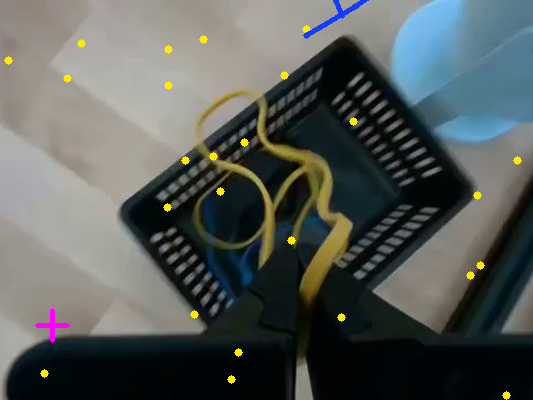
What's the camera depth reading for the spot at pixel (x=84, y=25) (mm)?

Looks like 237 mm.

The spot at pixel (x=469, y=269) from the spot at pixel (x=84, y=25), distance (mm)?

The distance is about 308 mm.

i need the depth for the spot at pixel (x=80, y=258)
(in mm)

I'd say 224 mm.

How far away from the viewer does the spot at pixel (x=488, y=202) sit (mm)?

About 253 mm.

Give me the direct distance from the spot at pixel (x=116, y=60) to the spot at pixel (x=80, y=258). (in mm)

Approximately 131 mm.

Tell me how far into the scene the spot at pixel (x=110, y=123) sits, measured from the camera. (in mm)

Somewhere near 233 mm.

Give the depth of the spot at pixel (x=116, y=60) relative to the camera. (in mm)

Roughly 237 mm.

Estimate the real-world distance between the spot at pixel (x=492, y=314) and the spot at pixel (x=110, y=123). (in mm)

roughly 274 mm

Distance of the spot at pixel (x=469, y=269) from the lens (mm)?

It's about 248 mm away.

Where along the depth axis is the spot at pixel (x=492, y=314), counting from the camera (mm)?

The camera is 229 mm from the spot at pixel (x=492, y=314).

